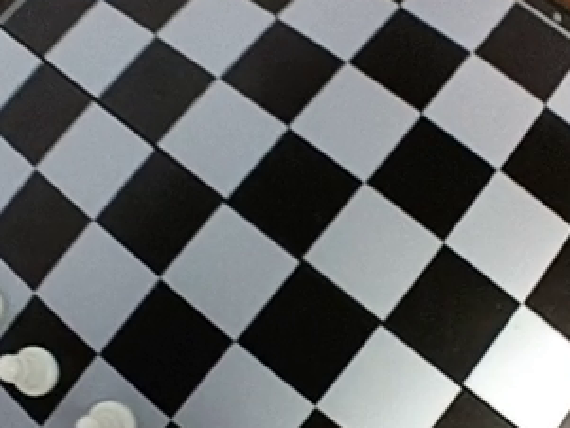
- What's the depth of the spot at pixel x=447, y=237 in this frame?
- about 19.6 centimetres
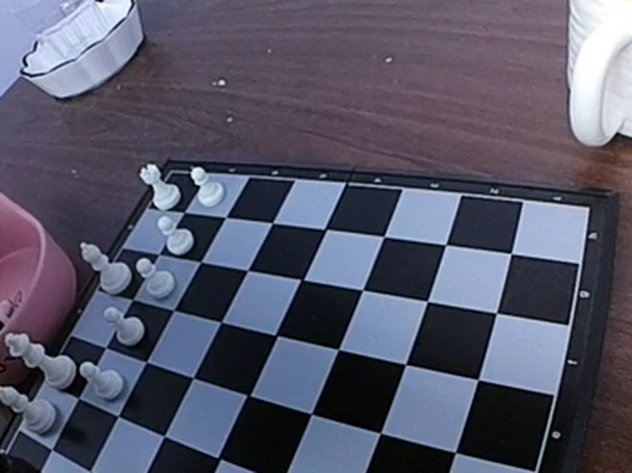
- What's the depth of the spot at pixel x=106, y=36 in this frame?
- about 50.4 centimetres
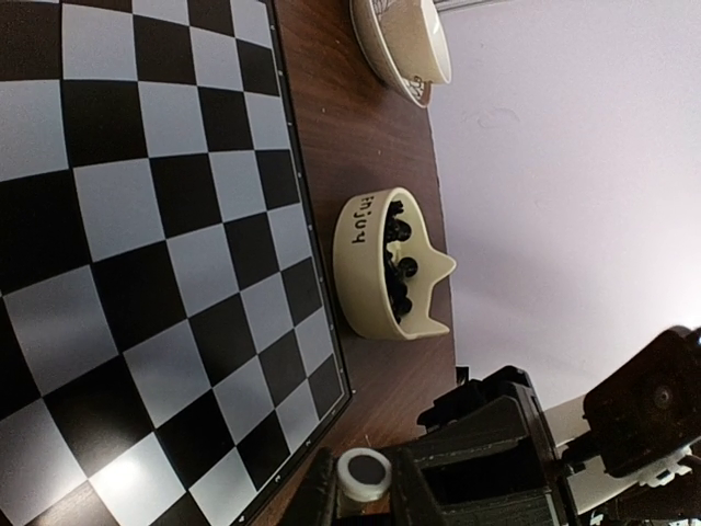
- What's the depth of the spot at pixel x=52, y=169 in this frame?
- about 8.3 centimetres
